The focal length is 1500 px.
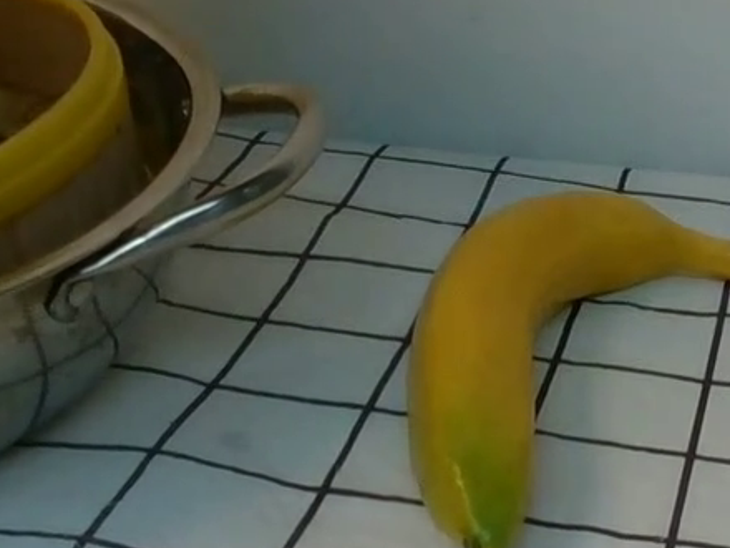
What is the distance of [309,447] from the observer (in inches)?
16.98

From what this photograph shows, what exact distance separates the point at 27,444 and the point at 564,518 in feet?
0.501

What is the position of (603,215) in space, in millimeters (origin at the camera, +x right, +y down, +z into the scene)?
(77, -20, 490)

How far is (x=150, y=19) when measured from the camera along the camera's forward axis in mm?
489

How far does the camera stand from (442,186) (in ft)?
1.873

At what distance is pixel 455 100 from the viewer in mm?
599

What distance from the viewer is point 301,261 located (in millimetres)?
526

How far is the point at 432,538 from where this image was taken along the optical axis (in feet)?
1.286

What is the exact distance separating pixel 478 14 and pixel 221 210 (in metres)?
0.205

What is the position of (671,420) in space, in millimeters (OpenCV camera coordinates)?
(89, 43, 433)

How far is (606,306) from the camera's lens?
490 mm

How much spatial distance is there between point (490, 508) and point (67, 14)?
22.1cm

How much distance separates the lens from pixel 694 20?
55.5 cm

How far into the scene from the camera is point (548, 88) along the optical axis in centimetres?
58.5

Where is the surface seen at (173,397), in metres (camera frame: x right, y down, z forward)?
(-0.056, 0.037, 0.456)

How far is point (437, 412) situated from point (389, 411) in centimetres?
5.0

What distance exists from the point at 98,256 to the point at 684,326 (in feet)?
0.622
